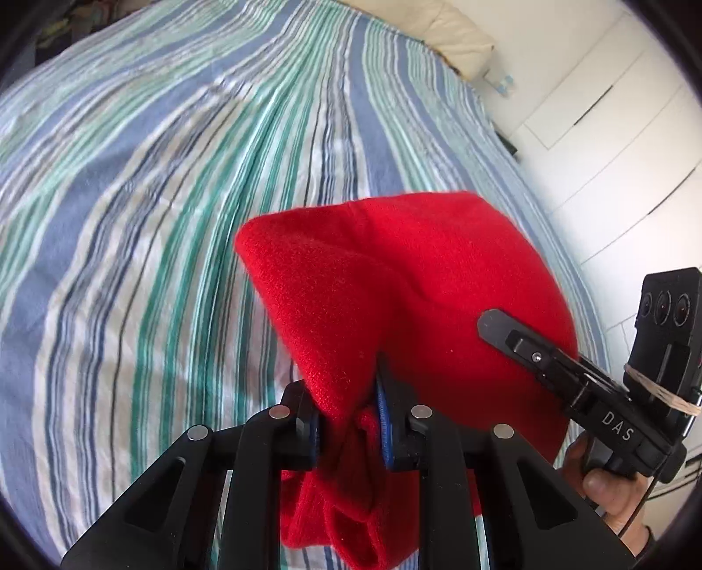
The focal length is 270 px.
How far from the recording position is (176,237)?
0.169 metres

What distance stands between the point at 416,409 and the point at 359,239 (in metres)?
0.101

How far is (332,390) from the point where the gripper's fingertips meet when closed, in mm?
43

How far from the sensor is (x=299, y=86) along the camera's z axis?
15.23 inches

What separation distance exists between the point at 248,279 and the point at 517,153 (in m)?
2.127

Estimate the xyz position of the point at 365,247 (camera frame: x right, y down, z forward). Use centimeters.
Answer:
(1.0, -2.5, 15.2)

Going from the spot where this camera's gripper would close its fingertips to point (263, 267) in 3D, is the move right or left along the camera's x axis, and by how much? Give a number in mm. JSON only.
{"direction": "left", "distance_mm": 36}

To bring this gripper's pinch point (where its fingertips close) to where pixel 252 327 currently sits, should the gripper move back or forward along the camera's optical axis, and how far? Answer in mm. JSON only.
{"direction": "forward", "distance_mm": 41}

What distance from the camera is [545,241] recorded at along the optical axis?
521 millimetres

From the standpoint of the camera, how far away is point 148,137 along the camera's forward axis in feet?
0.628

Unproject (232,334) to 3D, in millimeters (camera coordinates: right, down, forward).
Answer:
(-73, 28, 163)

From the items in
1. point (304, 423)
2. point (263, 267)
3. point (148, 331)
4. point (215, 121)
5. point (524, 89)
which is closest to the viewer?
point (304, 423)

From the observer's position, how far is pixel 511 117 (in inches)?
56.61

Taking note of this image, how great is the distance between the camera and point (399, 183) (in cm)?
32.2

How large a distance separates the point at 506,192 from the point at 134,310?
723 mm

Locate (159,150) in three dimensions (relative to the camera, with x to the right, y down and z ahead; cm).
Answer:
(-18.3, -13.7, 19.2)

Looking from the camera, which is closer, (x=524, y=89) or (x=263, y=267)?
(x=263, y=267)

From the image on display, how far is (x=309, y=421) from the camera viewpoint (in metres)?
0.075

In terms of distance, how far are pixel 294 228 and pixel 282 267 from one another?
0.030m

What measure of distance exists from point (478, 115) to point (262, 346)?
1.314 m

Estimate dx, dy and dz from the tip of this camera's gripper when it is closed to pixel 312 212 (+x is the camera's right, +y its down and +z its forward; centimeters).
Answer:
(-1.9, -7.8, 1.4)

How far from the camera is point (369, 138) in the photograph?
14.43 inches

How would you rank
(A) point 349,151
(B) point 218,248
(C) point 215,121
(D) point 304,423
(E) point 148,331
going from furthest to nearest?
(A) point 349,151 > (C) point 215,121 > (B) point 218,248 > (E) point 148,331 > (D) point 304,423

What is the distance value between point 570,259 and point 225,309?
0.792 meters

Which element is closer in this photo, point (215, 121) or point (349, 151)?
point (215, 121)

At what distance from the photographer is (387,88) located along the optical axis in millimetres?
641
